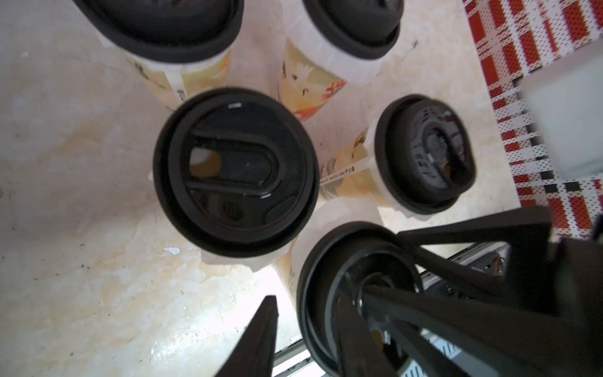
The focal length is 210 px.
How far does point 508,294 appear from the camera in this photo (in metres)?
0.121

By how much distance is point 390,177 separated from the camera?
0.155 metres

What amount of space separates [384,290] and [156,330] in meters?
0.259

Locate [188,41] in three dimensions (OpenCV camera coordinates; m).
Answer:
(-0.063, -0.074, 0.115)

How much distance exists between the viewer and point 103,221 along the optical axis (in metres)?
0.230

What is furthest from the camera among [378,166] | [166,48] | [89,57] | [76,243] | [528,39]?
[528,39]

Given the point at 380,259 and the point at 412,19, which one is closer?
the point at 380,259

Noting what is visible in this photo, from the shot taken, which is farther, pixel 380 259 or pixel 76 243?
pixel 76 243

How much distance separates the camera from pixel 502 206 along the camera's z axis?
474 millimetres

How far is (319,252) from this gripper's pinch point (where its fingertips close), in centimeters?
3.4

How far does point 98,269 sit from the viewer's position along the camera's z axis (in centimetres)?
22.4

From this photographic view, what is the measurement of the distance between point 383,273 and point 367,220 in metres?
0.031

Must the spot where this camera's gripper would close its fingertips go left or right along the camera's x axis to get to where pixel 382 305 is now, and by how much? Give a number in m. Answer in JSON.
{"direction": "right", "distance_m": 0.040}

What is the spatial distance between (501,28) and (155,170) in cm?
78.4

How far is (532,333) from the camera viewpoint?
0.070 metres

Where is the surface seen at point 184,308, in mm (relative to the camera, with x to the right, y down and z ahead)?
(-139, 133, 246)

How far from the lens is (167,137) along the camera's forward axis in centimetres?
10.4

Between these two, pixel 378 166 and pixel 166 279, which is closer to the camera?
pixel 378 166

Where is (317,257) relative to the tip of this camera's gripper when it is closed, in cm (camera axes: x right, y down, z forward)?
(0.7, -1.1, 3.0)

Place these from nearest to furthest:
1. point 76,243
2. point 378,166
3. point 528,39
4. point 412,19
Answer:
point 378,166 < point 76,243 < point 412,19 < point 528,39

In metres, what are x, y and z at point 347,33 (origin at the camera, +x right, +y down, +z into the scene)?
(0.030, -0.099, 0.147)

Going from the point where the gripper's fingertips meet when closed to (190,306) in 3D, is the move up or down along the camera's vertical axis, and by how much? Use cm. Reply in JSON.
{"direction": "down", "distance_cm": 8.2}

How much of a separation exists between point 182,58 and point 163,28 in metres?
0.014

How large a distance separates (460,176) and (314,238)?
123 millimetres

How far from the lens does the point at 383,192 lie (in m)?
0.169

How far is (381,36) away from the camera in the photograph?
0.505 feet
